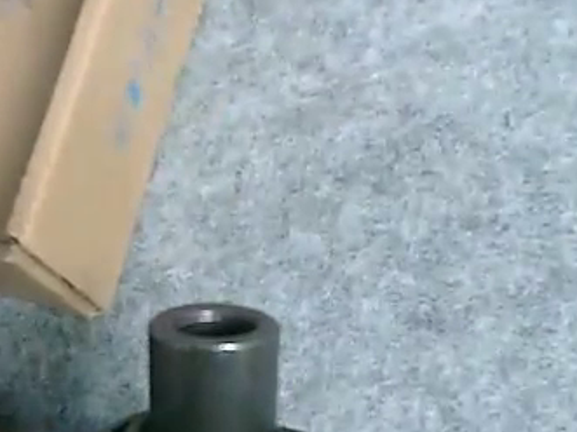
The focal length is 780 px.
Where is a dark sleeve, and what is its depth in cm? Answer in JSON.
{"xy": [215, 382], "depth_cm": 10.5}
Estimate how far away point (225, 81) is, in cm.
20.5
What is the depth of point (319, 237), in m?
0.192
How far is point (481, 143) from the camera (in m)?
0.193
